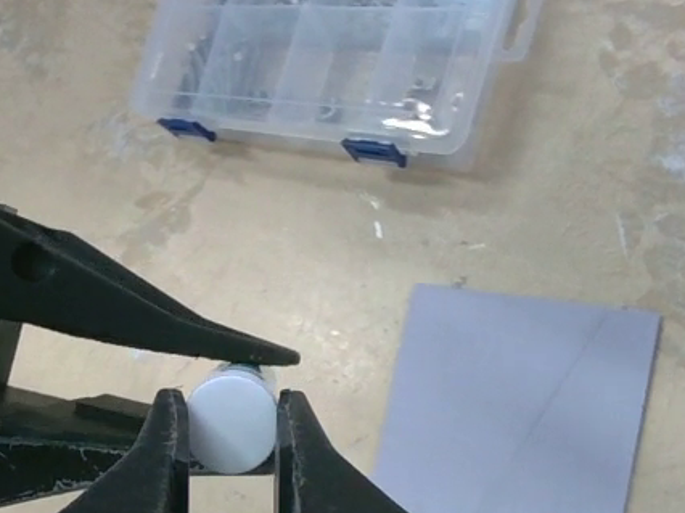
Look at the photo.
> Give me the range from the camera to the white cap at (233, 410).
approximately 13.8 centimetres
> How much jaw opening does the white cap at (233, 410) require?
approximately 1.7 centimetres
